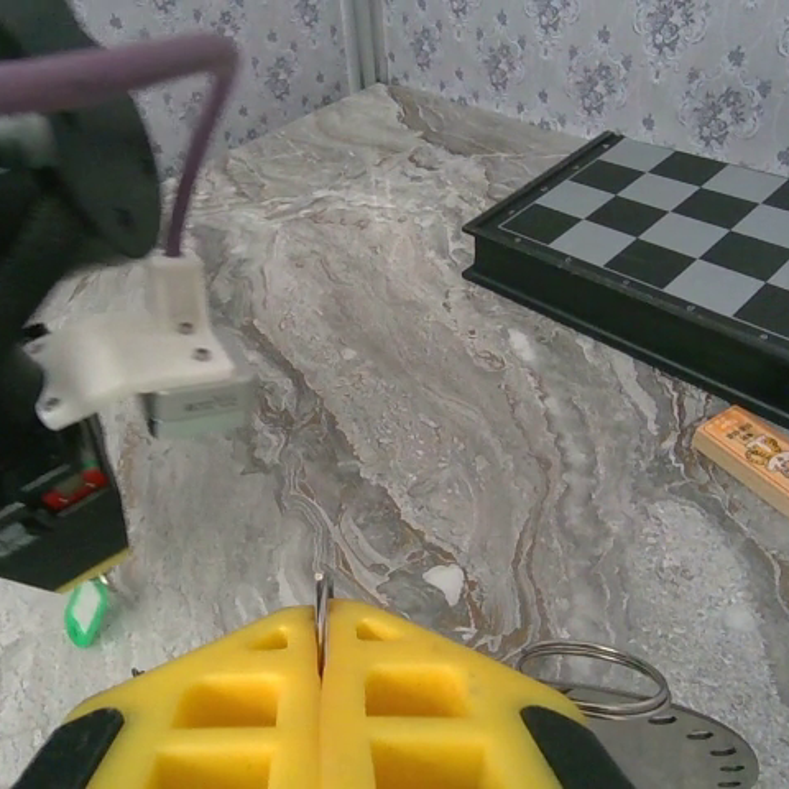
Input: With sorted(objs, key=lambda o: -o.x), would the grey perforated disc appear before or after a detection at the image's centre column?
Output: Before.
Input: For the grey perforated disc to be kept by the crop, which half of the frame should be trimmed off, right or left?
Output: Left.
